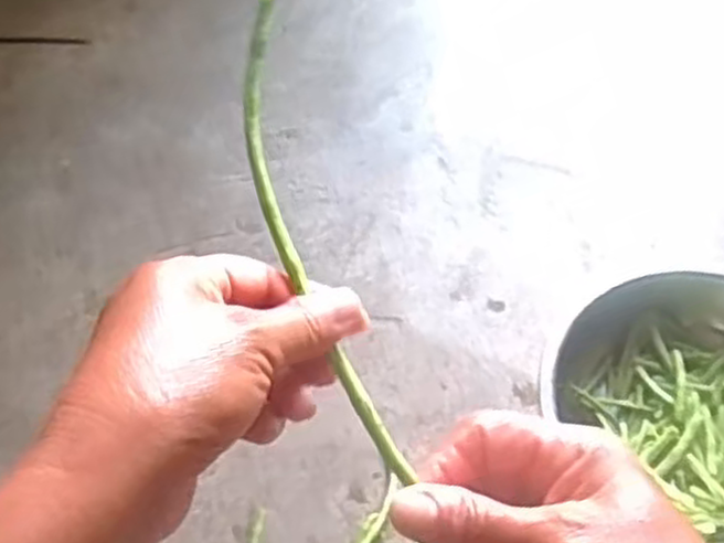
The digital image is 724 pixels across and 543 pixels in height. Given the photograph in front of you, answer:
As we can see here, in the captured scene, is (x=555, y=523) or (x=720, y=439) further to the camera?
(x=720, y=439)

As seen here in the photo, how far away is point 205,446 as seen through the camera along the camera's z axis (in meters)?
0.25

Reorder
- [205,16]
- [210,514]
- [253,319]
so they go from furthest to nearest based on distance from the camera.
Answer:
[205,16], [210,514], [253,319]

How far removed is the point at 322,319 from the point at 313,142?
0.64 m

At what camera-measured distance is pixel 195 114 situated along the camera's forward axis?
972 mm

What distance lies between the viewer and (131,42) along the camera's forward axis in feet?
3.41

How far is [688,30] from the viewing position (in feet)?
3.50

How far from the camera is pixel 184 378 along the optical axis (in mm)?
243

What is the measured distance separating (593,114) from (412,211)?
0.862 ft

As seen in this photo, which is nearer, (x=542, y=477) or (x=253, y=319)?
(x=253, y=319)

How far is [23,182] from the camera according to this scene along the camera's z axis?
911 mm

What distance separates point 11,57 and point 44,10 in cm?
9.6

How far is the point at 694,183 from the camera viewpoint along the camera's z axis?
90.9 centimetres

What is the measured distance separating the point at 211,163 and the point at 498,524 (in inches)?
27.59

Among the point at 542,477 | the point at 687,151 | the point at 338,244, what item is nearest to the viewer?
the point at 542,477

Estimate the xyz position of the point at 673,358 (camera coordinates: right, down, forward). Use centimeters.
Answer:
(27.6, 7.7, 77.5)

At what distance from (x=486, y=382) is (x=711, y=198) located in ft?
1.06

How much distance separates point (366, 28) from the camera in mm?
1027

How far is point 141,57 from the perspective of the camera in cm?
102.0

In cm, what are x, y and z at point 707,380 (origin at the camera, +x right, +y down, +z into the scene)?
(30.4, 9.6, 77.1)

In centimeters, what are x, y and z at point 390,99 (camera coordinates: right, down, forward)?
(3.1, -19.6, 96.6)

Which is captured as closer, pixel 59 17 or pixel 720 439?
pixel 720 439

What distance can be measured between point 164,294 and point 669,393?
0.58 metres
